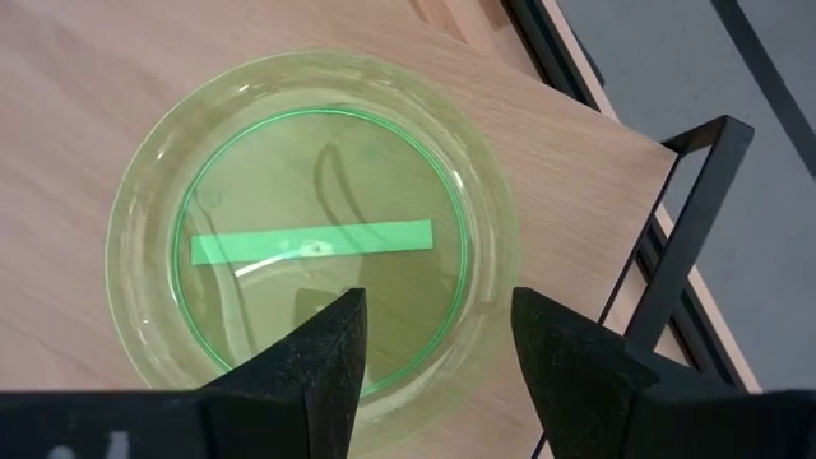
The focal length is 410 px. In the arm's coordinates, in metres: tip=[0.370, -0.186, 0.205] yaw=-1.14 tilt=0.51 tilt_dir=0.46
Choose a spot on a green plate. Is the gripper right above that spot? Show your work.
Green plate: at (313, 184)
Spot straight below the gripper: (431, 297)
Offset right in the image ≈ -0.051 m
Offset up in the image ≈ 0.049 m
Image right, in the arm's axes = (cos(yaw), sin(yaw)) = (cos(-1.14), sin(-1.14)) = (0.418, -0.909)
Image up, in the arm's axes = (-sin(yaw), cos(yaw)) = (0.909, 0.418)
Move = offset right × image right + offset up × image up = -0.051 × (0.418, -0.909) + 0.049 × (0.909, 0.418) = (0.023, 0.067) m
Goal = tip + move = (0.370, -0.186) + (0.023, 0.067) = (0.393, -0.119) m
Distance to move = √(0.023² + 0.067²) = 0.071 m
Lined up (within 0.02 m)? 0.071 ≥ 0.02, so no
